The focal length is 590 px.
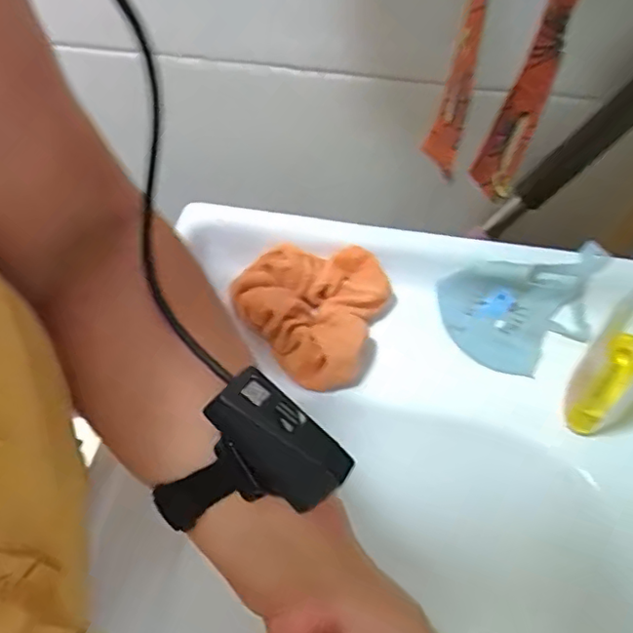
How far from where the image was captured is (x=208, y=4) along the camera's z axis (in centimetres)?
49.8

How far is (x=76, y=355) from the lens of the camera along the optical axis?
0.295 metres

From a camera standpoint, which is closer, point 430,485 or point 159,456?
point 159,456

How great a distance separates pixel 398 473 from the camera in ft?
1.576

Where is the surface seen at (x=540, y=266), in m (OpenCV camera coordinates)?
(0.176, -0.039, 0.464)

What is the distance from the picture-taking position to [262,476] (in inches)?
11.04

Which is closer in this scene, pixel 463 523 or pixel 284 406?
pixel 284 406

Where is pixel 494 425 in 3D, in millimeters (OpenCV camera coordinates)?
(134, 83, 443)

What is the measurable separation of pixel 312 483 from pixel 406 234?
10.74 inches

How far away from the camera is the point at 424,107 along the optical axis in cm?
49.4

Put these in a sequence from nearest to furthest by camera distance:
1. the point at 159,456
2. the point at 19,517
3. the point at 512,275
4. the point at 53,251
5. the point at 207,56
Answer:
the point at 19,517, the point at 53,251, the point at 159,456, the point at 512,275, the point at 207,56

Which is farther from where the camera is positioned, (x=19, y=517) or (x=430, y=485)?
(x=430, y=485)

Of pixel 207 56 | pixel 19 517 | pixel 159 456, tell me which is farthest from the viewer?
pixel 207 56

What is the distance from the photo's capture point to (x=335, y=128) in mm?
582

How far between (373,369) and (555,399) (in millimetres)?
139

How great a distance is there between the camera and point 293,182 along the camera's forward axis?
66.8 centimetres

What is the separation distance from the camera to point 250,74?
58.6 centimetres

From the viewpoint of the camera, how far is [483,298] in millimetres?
483

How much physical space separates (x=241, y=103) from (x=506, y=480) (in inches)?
17.48

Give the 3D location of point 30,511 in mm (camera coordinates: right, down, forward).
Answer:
(-118, 81, 246)

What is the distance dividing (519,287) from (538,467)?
0.141 meters

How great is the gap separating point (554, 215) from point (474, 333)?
175 millimetres

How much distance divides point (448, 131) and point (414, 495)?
29.0cm
